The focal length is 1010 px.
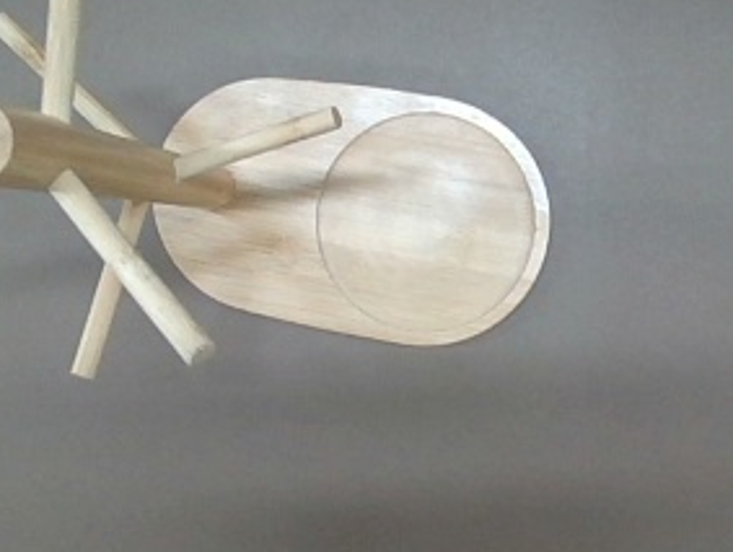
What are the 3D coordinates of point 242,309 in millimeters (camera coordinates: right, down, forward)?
(-68, 19, 563)

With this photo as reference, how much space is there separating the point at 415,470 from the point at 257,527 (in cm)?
9.6

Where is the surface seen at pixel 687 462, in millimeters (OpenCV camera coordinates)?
(181, 105, 548)

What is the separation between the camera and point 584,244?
1.795 feet

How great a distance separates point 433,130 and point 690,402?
8.15 inches

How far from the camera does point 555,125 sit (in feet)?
1.789

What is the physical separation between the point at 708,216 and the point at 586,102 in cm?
9.1

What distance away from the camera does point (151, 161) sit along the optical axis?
395 millimetres

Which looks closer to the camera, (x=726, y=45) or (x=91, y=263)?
(x=726, y=45)

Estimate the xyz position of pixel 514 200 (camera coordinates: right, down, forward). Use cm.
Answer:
(8.1, -4.0, 54.5)

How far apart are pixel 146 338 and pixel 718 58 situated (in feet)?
1.146

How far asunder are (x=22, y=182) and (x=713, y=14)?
0.388m

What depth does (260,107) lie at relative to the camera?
0.551 meters

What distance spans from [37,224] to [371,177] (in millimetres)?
187

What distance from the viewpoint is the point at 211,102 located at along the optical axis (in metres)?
0.555

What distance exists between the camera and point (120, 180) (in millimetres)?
365

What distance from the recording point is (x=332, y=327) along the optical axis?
558 mm

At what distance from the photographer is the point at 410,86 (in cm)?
55.1

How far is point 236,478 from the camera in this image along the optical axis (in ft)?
1.869
